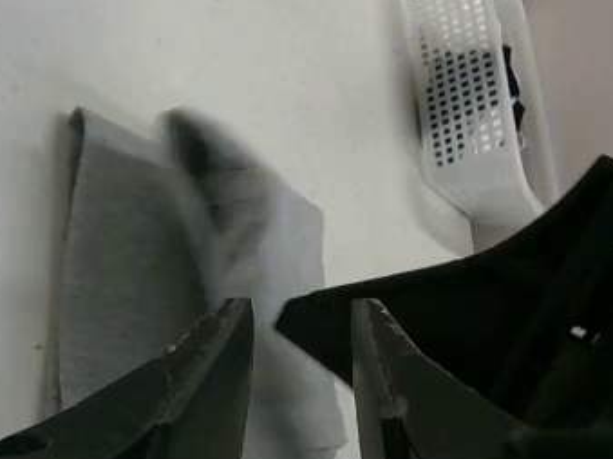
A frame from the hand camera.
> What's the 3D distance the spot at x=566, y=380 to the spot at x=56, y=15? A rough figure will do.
26 centimetres
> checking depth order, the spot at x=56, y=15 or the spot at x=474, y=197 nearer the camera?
the spot at x=56, y=15
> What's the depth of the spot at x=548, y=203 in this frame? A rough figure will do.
87 centimetres
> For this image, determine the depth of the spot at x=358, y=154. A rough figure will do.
59 centimetres
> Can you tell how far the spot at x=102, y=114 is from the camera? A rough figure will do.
33 centimetres
